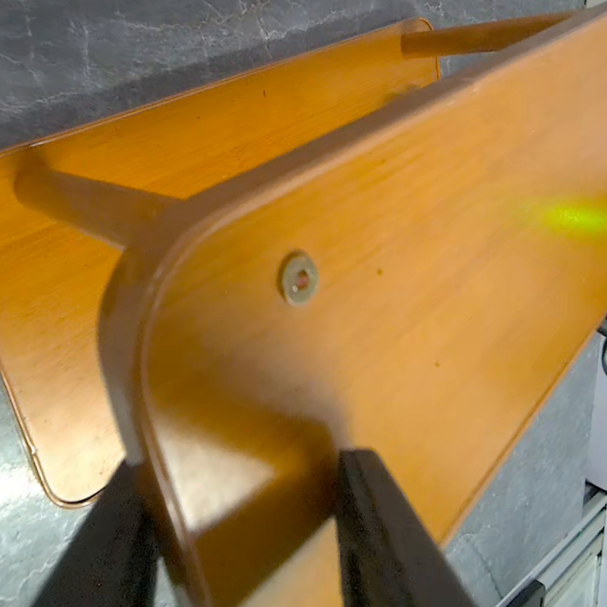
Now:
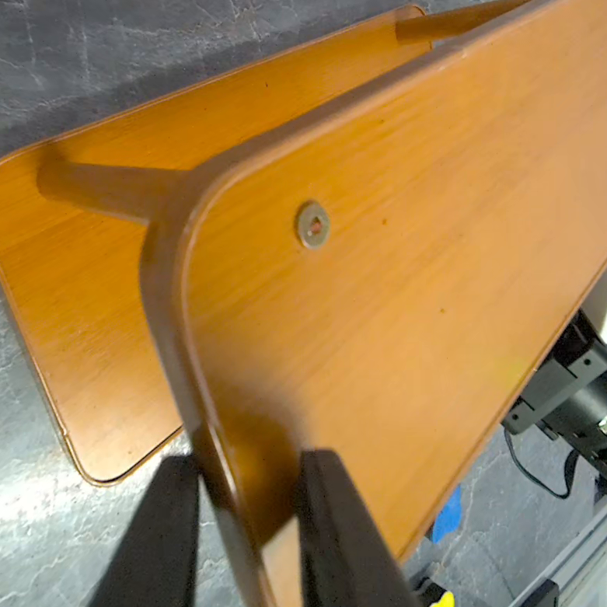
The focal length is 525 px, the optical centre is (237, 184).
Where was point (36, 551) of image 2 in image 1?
[25, 556]
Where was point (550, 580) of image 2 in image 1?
[537, 580]
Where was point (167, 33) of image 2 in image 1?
[171, 29]
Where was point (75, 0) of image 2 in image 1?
out of view
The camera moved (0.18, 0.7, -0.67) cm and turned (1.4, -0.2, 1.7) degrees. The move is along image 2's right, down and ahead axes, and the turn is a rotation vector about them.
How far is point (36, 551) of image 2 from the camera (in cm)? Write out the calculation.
Match in image 1: (25, 556)
Lens distortion: small, but non-square pixels can throw off triangulation
Estimated depth ≈ 20.9 cm
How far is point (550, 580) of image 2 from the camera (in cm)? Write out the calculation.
Match in image 1: (537, 580)
Lens distortion: small, but non-square pixels can throw off triangulation
Estimated depth ≈ 54.3 cm
